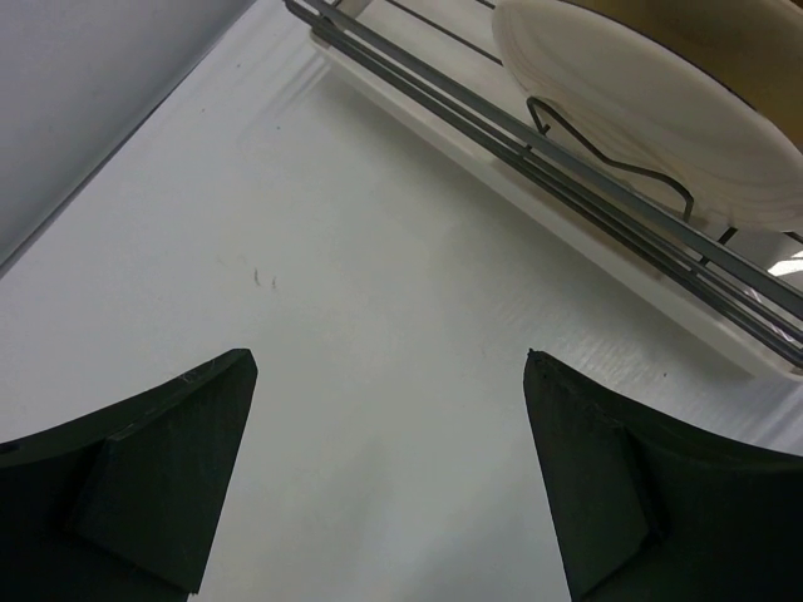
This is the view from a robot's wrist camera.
1. How far to go forward till I'm level with the rack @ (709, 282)?
a) 33 cm
b) 70 cm
c) 16 cm
d) 7 cm
d
2. How far left or right of the fingertips is the rack?
a) left 15 cm
b) right 15 cm
b
3. How far does the cream plate @ (643, 103) lie from the point of view of this shot?
a) 7 cm
b) 73 cm
c) 34 cm
d) 16 cm
d
4. In this picture, the cream plate @ (643, 103) is left of the gripper or right?
a) right
b) left
a
